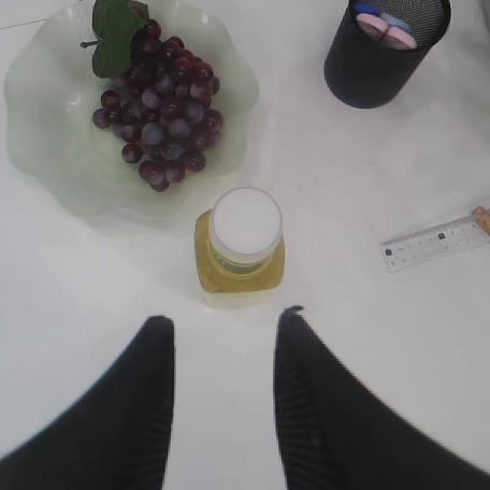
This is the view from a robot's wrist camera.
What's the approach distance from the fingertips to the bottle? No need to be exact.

The approach depth from the fingertips to the bottle is about 153 mm.

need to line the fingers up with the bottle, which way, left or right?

Measured against the claw, the bottle lies right.

